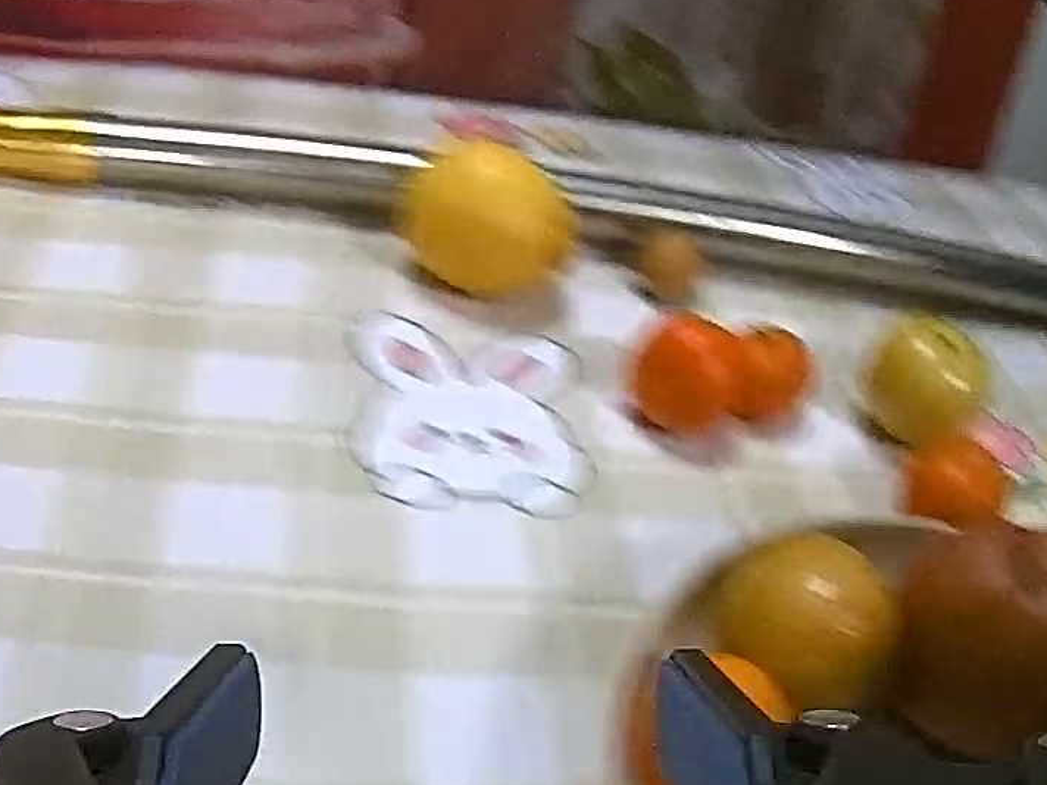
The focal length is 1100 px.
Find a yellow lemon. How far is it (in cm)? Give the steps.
Position in the image: (486, 221)
Edges: (426, 163), (543, 280)
Span in the image = √((543 - 426)² + (280 - 163)²) = 165 px
Actual span ≈ 5.9 cm
Depth = focal length × actual span / span in the image = 1100 × 5.9 / 165 = 39.3 cm
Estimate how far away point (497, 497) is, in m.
0.322
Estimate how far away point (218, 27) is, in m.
0.698
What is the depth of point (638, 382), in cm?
34.6
